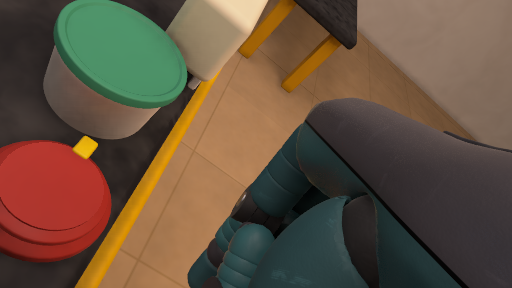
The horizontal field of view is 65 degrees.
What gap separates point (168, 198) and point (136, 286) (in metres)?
0.31

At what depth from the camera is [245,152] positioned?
1.71m

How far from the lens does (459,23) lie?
354.8 cm

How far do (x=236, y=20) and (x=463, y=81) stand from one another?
4088mm

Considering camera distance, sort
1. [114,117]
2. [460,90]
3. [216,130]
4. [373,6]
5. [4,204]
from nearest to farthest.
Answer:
[4,204], [114,117], [216,130], [373,6], [460,90]

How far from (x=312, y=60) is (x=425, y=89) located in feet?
7.75

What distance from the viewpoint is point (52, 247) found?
0.25 meters

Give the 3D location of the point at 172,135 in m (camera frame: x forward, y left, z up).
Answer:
(0.446, 0.093, 0.009)

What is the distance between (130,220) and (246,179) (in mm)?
1267

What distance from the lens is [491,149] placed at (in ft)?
0.25

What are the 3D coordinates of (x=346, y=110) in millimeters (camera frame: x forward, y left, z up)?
(113, -25, 9)

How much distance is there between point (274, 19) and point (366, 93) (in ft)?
4.13

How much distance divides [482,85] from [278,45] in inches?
95.87

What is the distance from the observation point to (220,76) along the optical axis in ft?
6.28

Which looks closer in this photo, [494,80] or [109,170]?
[109,170]

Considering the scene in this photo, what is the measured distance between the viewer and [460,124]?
4.15 m

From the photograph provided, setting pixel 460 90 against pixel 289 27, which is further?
pixel 460 90

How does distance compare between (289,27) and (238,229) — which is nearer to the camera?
(238,229)

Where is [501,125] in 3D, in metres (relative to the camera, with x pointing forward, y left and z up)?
(4.065, -2.481, 0.187)

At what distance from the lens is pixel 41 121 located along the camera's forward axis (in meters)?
0.30

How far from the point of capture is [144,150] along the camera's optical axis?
0.35m

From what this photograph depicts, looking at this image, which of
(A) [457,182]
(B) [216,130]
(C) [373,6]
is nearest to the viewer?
(A) [457,182]

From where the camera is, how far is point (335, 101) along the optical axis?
0.409 ft
